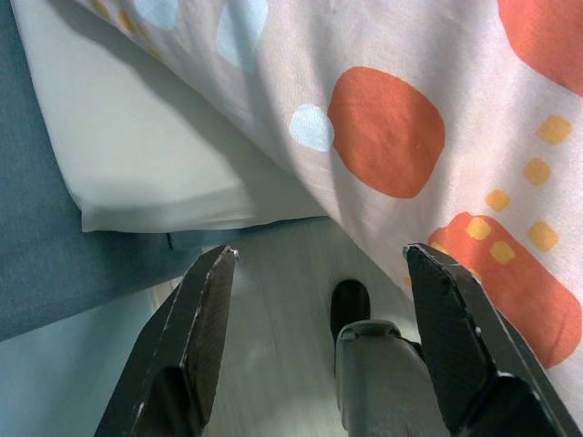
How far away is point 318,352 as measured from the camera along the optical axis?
0.74 m

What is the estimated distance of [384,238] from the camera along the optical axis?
19.9 cm

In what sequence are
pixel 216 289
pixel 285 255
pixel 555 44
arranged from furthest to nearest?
pixel 285 255
pixel 555 44
pixel 216 289

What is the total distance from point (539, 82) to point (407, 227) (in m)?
0.08

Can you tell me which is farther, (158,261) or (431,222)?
(158,261)

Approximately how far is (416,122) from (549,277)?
0.254ft

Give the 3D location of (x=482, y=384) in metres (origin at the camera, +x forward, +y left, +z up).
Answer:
(0.071, -0.036, -0.032)

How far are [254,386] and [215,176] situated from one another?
56.5cm

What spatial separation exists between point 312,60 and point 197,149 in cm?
19.5

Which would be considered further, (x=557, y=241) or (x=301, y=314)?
(x=301, y=314)

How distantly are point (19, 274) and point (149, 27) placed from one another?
0.23 m

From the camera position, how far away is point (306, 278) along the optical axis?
2.412ft

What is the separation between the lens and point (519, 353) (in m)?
0.07

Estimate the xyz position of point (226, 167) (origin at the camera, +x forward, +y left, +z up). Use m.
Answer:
(0.345, 0.062, 0.044)

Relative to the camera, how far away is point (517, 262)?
14.2cm

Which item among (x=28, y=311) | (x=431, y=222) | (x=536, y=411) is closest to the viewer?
(x=536, y=411)

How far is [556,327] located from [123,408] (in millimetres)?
141

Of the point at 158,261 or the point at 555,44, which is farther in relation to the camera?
the point at 158,261

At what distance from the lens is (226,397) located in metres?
0.77

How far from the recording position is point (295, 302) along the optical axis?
2.430ft

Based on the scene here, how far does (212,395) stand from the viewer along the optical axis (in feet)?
0.28

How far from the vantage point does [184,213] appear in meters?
0.39

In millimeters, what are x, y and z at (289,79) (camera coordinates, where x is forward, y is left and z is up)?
(190, 2, 69)
